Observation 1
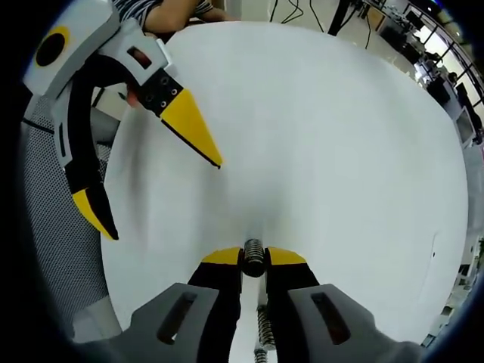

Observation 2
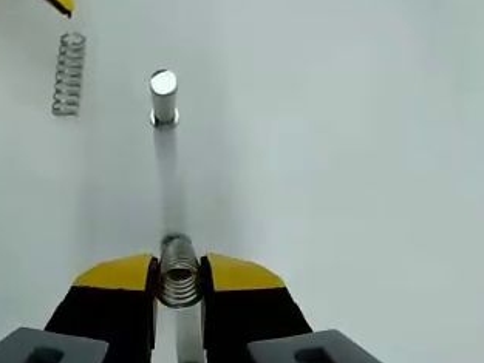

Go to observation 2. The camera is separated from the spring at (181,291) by 4 inches.
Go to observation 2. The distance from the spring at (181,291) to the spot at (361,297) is 6 inches.
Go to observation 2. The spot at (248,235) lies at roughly 7 inches from the camera.
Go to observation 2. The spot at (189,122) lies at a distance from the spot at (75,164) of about 3 inches.
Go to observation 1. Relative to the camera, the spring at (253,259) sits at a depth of 4 inches.
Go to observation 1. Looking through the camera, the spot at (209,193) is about 6 inches away.
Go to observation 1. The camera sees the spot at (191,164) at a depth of 6 inches.
